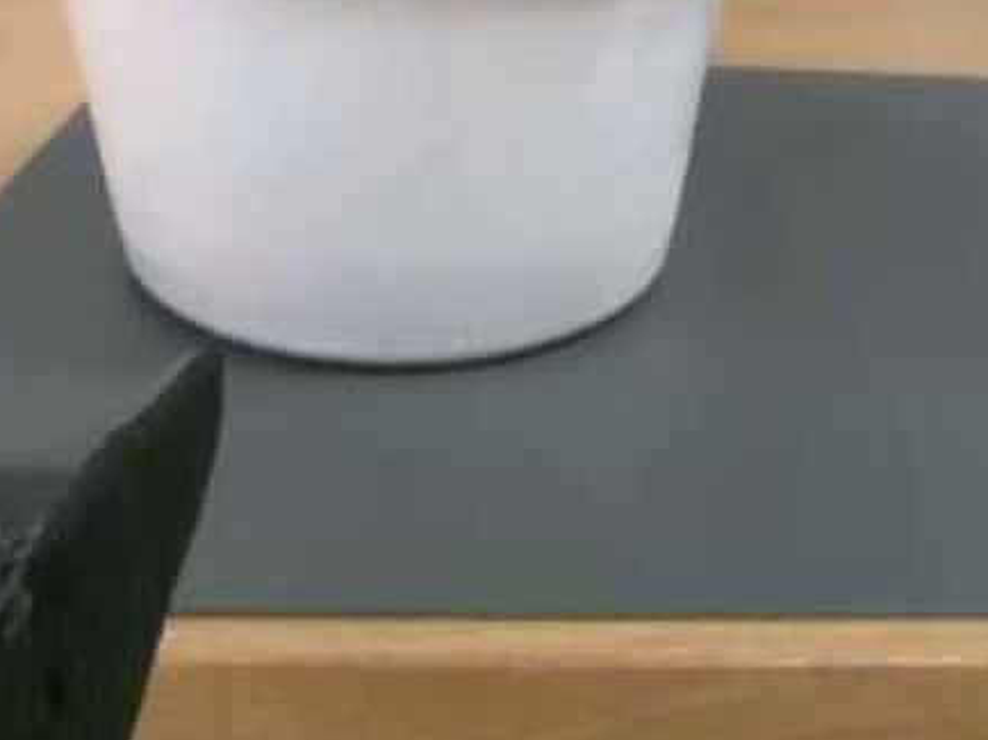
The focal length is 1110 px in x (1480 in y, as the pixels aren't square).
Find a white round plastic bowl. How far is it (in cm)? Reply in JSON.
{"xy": [397, 67], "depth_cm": 28.5}
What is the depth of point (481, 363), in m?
0.34
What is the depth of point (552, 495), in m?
0.29
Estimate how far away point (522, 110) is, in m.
0.30
